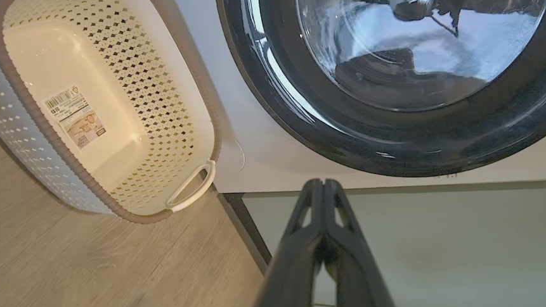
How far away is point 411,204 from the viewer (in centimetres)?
52.0

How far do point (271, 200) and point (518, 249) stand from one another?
0.472 metres

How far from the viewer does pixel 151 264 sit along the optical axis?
0.586 metres

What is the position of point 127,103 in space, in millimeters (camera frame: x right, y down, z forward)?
(-237, -83, 552)

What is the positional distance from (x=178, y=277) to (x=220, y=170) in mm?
217

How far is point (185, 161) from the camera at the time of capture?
0.533 metres

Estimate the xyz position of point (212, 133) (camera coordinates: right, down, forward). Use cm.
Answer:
(-9.7, -3.2, 53.3)

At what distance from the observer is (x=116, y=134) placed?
541 millimetres

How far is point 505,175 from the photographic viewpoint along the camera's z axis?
0.414m

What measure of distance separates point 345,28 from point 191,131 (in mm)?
304

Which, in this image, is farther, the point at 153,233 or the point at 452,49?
the point at 153,233

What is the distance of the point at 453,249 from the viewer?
544mm

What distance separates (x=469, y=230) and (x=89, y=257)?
2.003ft

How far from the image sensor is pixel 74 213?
0.481 m

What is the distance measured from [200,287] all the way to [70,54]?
0.489 m

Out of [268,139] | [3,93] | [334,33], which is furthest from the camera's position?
[268,139]

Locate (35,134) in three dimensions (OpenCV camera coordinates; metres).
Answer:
(-0.238, -0.020, 0.347)

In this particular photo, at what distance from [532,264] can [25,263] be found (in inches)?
30.60

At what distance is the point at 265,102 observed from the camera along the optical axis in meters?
0.465

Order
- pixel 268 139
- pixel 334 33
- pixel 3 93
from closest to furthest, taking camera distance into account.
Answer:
pixel 3 93 → pixel 334 33 → pixel 268 139

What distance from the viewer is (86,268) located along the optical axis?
1.610 ft

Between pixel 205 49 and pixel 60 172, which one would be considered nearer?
pixel 60 172

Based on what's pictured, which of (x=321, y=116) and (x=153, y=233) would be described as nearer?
(x=321, y=116)
